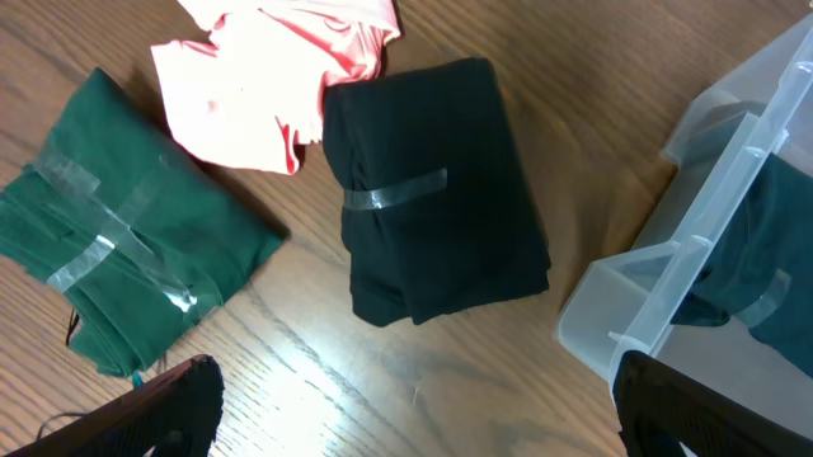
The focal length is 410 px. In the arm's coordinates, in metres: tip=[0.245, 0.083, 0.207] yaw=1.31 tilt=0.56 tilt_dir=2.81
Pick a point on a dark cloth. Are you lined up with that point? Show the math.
Dark cloth: pixel (447, 248)
Going straight down, the gripper lands at: (396, 307)
Gap right in the image ≈ 0.033 m
Gap up in the image ≈ 0.039 m
Image right, in the arm's axes = (cos(yaw), sin(yaw)) = (cos(1.31), sin(1.31)) = (0.258, 0.966)
Image up, in the arm's axes = (-sin(yaw), cos(yaw)) = (-0.966, 0.258)
Move = gap right × image right + gap up × image up = 0.033 × (0.258, 0.966) + 0.039 × (-0.966, 0.258) = (-0.029, 0.042) m
New position = tip + move = (0.245, 0.083) + (-0.029, 0.042) = (0.216, 0.125) m
Distance to move = √((-0.029)² + 0.042²) = 0.051 m
Lined up (within 0.02 m)? 0.051 ≥ 0.02, so no
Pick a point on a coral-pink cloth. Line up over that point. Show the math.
Coral-pink cloth: pixel (244, 84)
Going straight down, the gripper lands at: (396, 307)
Gap right in the image ≈ -0.111 m
Gap up in the image ≈ 0.156 m
Image right, in the arm's axes = (cos(yaw), sin(yaw)) = (cos(1.31), sin(1.31)) = (0.258, 0.966)
Image up, in the arm's axes = (-sin(yaw), cos(yaw)) = (-0.966, 0.258)
Move = gap right × image right + gap up × image up = -0.111 × (0.258, 0.966) + 0.156 × (-0.966, 0.258) = (-0.179, -0.067) m
New position = tip + move = (0.245, 0.083) + (-0.179, -0.067) = (0.066, 0.016) m
Distance to move = √((-0.179)² + (-0.067)²) = 0.191 m
Lined up before moving (within 0.02 m)? 0.191 ≥ 0.02, so no
